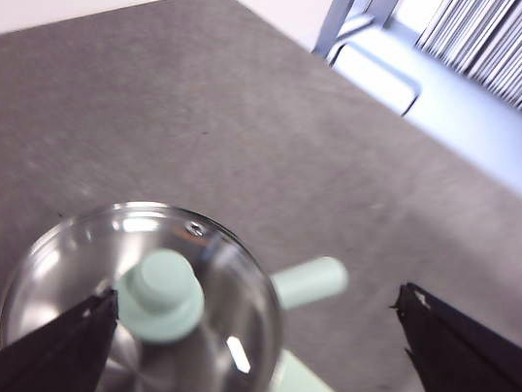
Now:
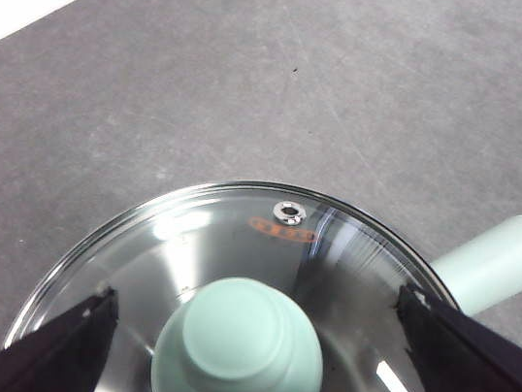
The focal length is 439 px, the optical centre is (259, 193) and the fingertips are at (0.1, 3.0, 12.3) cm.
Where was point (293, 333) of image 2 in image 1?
[194, 285]
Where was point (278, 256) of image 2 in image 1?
[186, 251]
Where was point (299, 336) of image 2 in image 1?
[195, 288]
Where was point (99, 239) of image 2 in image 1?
[81, 223]
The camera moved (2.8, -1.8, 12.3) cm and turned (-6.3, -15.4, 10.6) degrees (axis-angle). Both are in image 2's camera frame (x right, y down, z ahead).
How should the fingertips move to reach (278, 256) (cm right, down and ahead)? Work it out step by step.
Same point in image 1: (186, 251)
Lens distortion: small
Without the rotation = (186, 251) rotated by (6.3, 15.4, -10.6) degrees = (312, 204)
Shift in y = 204 − 256 = -52 px
Pixels from centre = 204 − 193 = 11 px
Depth = (focal length × move down − pixels from centre × move ahead) ÷ shift = (439 × (-1.8) − 11 × 12.3) ÷ (-52) = (-790.2 − 135.3) ÷ (-52) = -925.5 ÷ (-52) = 17.8 cm
Right of the camera = (x − centre x) × depth ÷ focal length = (278 − 259) × 17.8 ÷ 439 = 0.8 cm
Down from the camera = (y − centre y) × depth ÷ focal length = (256 − 193) × 17.8 ÷ 439 = 2.6 cm
Offset = (right, down, depth) − fingertips = (0.8, 2.6, 17.8) − (0.1, 3.0, 12.3) = (0.7, -0.4, 5.5) cm
If I closed now, would that point be between the fingertips? no
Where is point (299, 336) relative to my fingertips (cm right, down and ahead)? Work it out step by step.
Same point in image 1: (195, 288)
Lens distortion: small
Without the rotation = (195, 288) rotated by (6.3, 15.4, -10.6) degrees = (327, 238)
Shift in y = 238 − 336 = -98 px
Pixels from centre = 238 − 193 = 45 px
Depth = (focal length × move down − pixels from centre × move ahead) ÷ shift = (439 × (-1.8) − 45 × 12.3) ÷ (-98) = (-790.2 − 553.5) ÷ (-98) = -1343.7 ÷ (-98) = 13.7 cm
Right of the camera = (x − centre x) × depth ÷ focal length = (299 − 259) × 13.7 ÷ 439 = 1.2 cm
Down from the camera = (y − centre y) × depth ÷ focal length = (336 − 193) × 13.7 ÷ 439 = 4.5 cm
Offset = (right, down, depth) − fingertips = (1.2, 4.5, 13.7) − (0.1, 3.0, 12.3) = (1.1, 1.5, 1.4) cm
If I closed now, would that point be between the fingertips? no
